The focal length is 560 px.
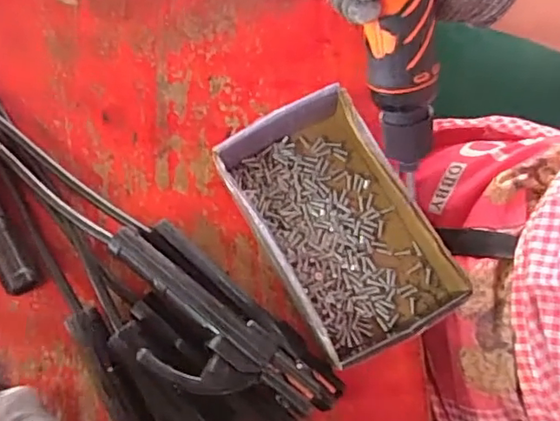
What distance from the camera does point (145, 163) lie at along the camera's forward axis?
500 mm

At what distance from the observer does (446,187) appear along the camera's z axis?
55.9 cm

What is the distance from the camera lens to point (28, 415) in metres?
0.316

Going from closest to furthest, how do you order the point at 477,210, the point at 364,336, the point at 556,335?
the point at 556,335 → the point at 364,336 → the point at 477,210

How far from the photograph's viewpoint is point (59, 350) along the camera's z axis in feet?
1.511

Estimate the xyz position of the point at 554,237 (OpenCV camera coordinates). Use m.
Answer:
(0.192, 0.019, 0.410)

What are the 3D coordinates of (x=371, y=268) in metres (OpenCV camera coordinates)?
(0.076, 0.048, 0.478)

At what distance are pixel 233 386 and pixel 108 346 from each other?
0.102 meters

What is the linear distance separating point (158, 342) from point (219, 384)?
0.069 metres

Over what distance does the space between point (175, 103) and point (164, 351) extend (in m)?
0.224

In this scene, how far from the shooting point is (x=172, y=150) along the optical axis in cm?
50.5

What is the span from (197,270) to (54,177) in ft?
0.519

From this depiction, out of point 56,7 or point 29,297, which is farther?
point 56,7

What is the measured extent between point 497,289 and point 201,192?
0.259 m

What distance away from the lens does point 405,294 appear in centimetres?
47.6

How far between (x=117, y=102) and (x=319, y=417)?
0.329 metres

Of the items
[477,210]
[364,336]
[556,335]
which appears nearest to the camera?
[556,335]

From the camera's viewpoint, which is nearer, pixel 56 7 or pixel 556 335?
pixel 556 335

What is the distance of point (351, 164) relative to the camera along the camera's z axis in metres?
0.502

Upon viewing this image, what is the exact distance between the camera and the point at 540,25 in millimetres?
364

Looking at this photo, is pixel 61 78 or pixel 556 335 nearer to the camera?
pixel 556 335

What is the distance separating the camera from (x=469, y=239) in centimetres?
50.4

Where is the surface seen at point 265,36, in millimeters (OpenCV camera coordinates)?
(-14, -164, 532)
